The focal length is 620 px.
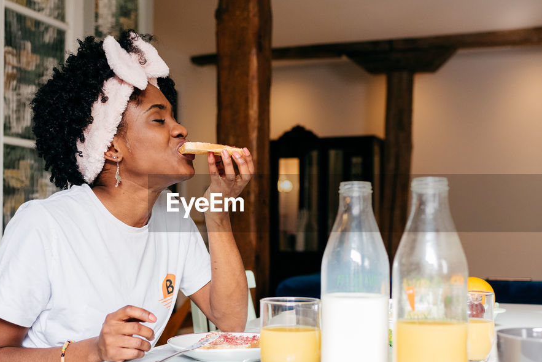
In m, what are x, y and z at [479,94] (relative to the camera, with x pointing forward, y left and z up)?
(6.59, -2.19, 0.91)

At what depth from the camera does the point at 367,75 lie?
6.93 metres

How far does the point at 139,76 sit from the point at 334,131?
561 cm

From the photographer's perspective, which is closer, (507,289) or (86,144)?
(86,144)

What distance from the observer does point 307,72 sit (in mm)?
7114

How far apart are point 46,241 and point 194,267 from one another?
0.44 metres

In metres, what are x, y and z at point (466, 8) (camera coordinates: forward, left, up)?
(5.38, -1.67, 1.47)

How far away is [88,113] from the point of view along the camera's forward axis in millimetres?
1467

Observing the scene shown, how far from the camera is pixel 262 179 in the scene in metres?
3.37

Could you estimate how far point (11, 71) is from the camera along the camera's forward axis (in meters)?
2.43

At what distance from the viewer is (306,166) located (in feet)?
21.9

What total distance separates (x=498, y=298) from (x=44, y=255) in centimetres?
252

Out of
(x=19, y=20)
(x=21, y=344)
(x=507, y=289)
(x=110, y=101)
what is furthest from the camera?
(x=507, y=289)

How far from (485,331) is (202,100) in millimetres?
6496

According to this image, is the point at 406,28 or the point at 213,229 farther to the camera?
the point at 406,28

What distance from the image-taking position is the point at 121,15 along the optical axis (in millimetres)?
3174

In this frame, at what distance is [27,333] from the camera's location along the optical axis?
123 cm

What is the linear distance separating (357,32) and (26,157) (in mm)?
4249

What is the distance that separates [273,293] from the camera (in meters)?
5.19

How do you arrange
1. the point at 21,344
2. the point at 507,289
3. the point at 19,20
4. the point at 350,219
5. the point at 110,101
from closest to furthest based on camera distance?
1. the point at 350,219
2. the point at 21,344
3. the point at 110,101
4. the point at 19,20
5. the point at 507,289

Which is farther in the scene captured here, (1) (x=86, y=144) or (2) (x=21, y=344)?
(1) (x=86, y=144)

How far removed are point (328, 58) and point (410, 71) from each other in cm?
89

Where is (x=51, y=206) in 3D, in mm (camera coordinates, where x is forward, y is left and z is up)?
(1282, 455, -52)
